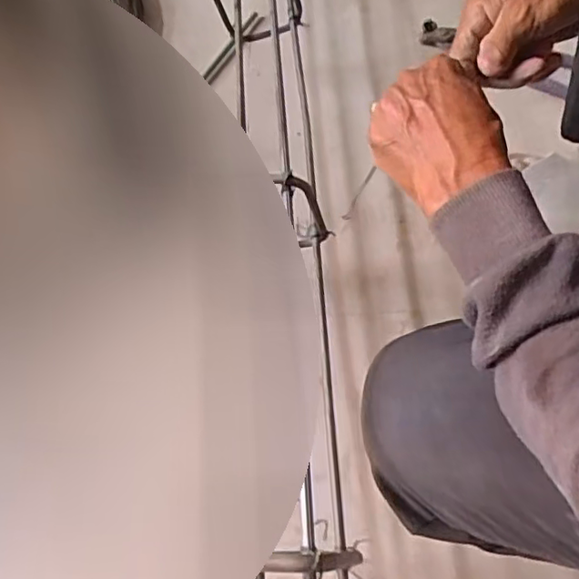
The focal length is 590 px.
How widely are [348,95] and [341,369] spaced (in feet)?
1.09

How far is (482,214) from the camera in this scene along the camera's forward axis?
1.005 feet

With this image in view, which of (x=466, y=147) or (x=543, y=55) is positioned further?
(x=543, y=55)

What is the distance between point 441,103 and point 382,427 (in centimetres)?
20.2

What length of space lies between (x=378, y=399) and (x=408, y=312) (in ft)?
0.71

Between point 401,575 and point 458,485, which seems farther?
point 401,575

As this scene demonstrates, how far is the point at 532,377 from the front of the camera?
279 mm

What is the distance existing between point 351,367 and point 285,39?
1.223ft

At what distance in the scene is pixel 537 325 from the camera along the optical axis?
0.901 ft

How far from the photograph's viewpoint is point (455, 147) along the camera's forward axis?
328 mm

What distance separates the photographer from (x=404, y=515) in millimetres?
383

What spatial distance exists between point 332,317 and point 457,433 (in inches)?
10.14

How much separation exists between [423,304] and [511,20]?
10.94 inches

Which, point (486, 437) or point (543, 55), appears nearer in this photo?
point (486, 437)

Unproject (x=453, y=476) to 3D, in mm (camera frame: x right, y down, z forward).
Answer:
(95, 107, 340)

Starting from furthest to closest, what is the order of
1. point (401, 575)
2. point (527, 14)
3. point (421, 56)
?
point (421, 56) → point (401, 575) → point (527, 14)

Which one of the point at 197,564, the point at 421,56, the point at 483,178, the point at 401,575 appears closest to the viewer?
the point at 483,178

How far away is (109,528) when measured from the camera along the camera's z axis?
21.78 inches

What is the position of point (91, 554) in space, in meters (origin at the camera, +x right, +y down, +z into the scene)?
(-0.173, 0.233, 0.544)

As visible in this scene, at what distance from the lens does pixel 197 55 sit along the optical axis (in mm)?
725

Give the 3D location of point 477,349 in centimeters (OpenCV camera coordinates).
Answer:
(9.8, 3.1, 30.3)

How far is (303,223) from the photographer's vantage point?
2.036 ft

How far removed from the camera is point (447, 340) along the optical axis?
1.245ft
